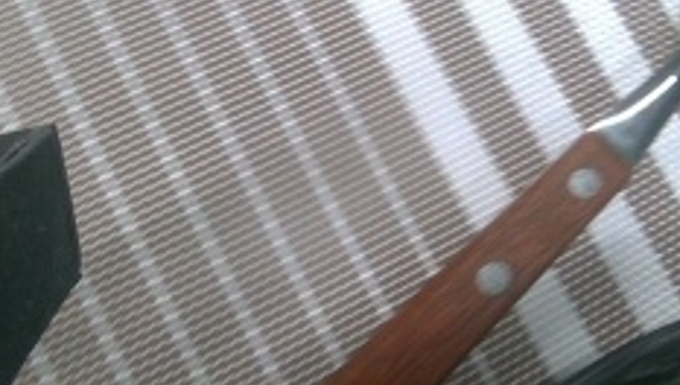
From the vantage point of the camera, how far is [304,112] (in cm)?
13.1

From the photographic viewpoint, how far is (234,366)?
0.12m

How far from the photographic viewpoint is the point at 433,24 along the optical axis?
138 mm

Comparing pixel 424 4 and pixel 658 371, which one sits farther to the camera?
pixel 424 4

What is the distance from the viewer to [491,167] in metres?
0.13

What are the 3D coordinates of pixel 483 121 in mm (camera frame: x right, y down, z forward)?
(30, -15, 135)

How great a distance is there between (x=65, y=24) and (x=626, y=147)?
4.72 inches

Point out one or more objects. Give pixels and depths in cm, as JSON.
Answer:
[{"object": "striped placemat", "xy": [214, 77], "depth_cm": 13.0}, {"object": "fork", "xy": [550, 240], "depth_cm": 12.7}]

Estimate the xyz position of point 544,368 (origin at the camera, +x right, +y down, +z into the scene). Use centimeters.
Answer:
(4.1, 3.5, 12.5)

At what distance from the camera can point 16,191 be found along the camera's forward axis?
0.245ft

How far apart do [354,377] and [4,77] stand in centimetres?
8.9

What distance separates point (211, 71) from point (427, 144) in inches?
1.84

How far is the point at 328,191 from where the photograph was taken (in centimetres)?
12.8

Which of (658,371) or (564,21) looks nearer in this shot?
(658,371)

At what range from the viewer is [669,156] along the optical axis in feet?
0.45

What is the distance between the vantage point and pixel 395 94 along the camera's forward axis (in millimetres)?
134

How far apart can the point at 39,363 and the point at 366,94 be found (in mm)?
81

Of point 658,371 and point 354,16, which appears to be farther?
point 354,16
